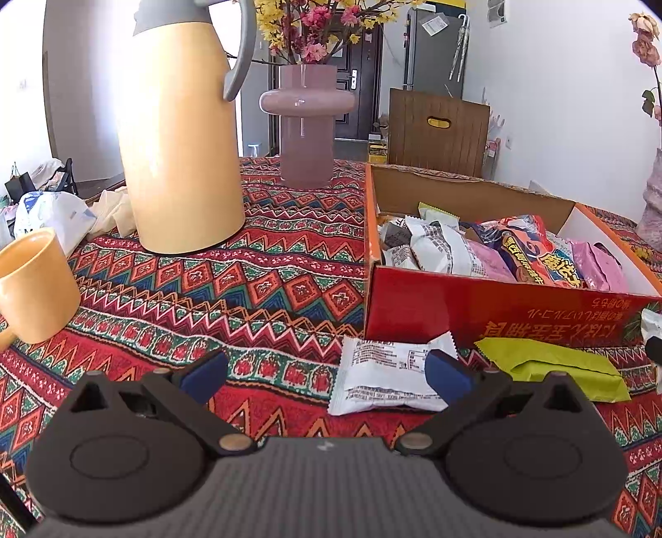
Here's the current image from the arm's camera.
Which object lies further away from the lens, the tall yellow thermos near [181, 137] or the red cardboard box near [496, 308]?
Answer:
the tall yellow thermos
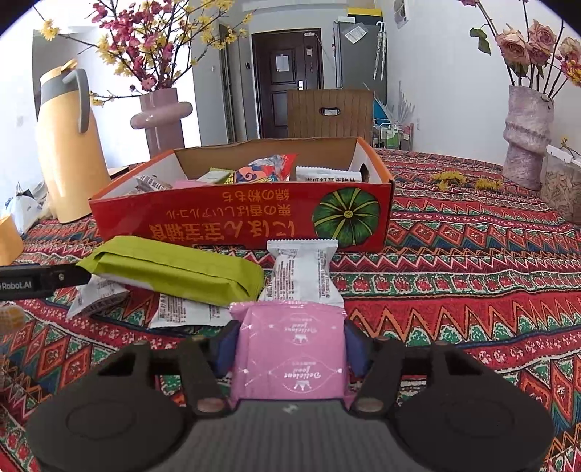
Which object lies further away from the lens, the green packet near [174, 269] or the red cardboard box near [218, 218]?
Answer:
the red cardboard box
